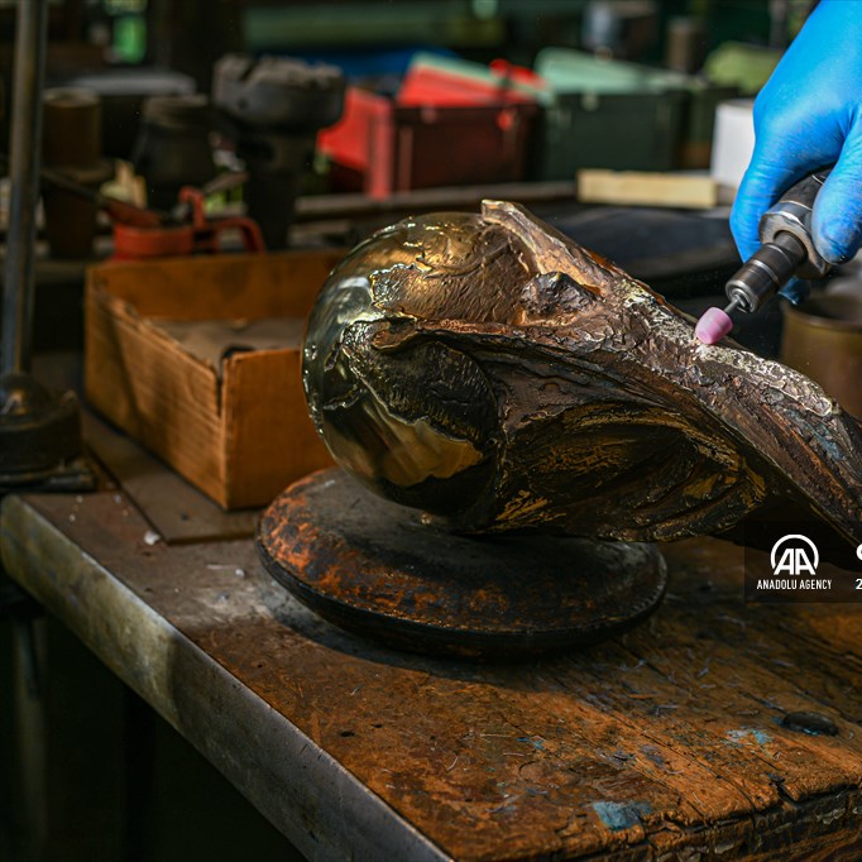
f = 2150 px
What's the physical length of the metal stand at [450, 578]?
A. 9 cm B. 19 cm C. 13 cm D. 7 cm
B
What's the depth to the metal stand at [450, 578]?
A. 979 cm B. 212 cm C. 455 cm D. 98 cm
D
